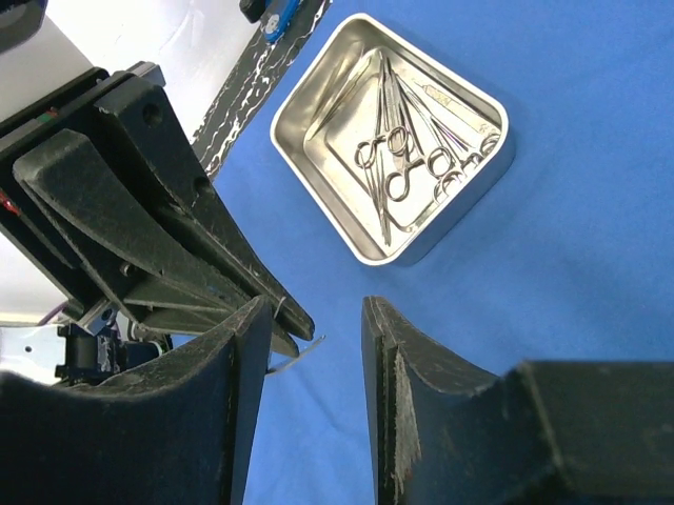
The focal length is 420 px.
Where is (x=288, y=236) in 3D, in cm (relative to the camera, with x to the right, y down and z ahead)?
(-5.6, -2.3, 46.6)

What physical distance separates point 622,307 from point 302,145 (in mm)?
348

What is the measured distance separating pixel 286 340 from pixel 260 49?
1.774 ft

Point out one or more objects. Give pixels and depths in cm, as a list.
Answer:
- tray (326, 126): 46.3 cm

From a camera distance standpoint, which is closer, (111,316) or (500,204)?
(111,316)

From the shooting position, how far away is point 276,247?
0.475m

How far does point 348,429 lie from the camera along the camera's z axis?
365 millimetres

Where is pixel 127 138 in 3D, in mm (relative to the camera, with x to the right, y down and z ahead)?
(-73, -41, 142)

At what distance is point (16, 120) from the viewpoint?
13.2 cm

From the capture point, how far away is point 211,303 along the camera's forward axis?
172mm

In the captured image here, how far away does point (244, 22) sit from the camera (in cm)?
62.0

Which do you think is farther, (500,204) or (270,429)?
(270,429)

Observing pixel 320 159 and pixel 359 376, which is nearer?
pixel 359 376

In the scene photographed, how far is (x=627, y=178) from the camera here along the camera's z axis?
0.272 metres

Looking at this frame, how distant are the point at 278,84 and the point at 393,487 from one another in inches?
21.14

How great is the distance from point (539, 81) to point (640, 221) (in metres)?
0.134

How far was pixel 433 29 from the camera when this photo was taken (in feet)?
1.307

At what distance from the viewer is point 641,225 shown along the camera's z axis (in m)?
0.262
